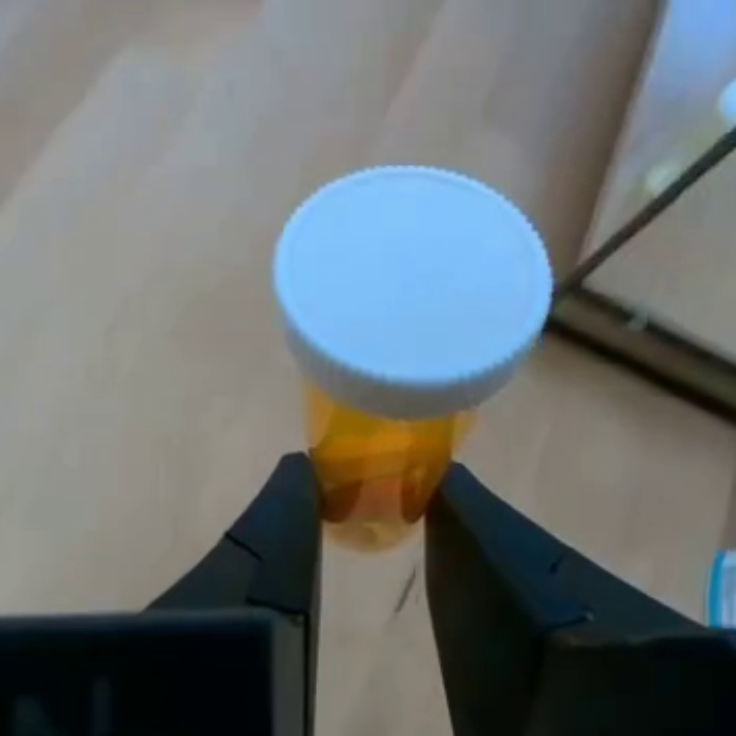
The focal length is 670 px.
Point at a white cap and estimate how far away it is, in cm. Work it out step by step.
Position in the image: (410, 255)
Opposite edges: (286, 323), (544, 256)
Span in the image = √((544 - 286)² + (323 - 256)²) = 267 px
Physical span ≈ 2.9 cm
Depth = focal length · physical span / span in the image = 670 · 2.9 / 267 = 7.3 cm
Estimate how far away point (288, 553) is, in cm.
7.2
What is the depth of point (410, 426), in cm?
7.7
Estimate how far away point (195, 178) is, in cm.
32.0
